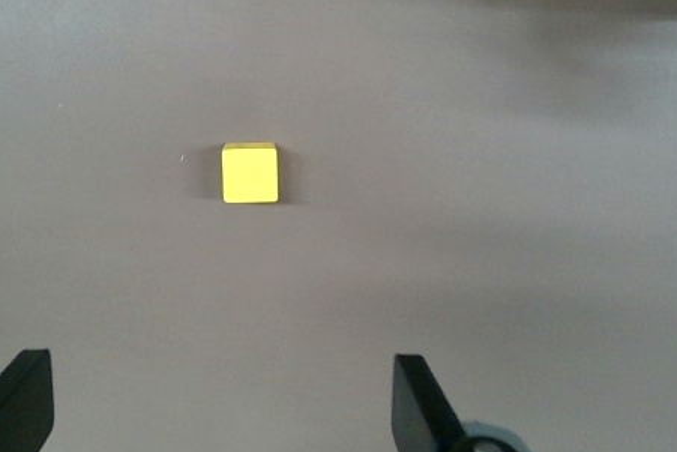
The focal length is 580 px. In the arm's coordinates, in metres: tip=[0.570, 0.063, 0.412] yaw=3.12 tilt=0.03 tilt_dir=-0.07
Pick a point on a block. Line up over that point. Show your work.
Block: pixel (248, 173)
Spot straight below the gripper: (262, 176)
Offset right in the picture ≈ -0.013 m
Offset up in the picture ≈ 0.003 m
Picture right, in the arm's axes = (cos(yaw), sin(yaw)) = (cos(3.12), sin(3.12)) = (-1.000, 0.022)
Picture up, in the arm's axes = (-sin(yaw), cos(yaw)) = (-0.022, -1.000)
Move = offset right × picture right + offset up × picture up = -0.013 × (-1.000, 0.022) + 0.003 × (-0.022, -1.000) = (0.013, -0.003) m
Target = tip + move = (0.570, 0.063) + (0.013, -0.003) = (0.583, 0.060) m
Distance to move = √(0.013² + (-0.003)²) = 0.013 m
Lined up before moving (within 0.02 m)? 0.013 < 0.02, so yes
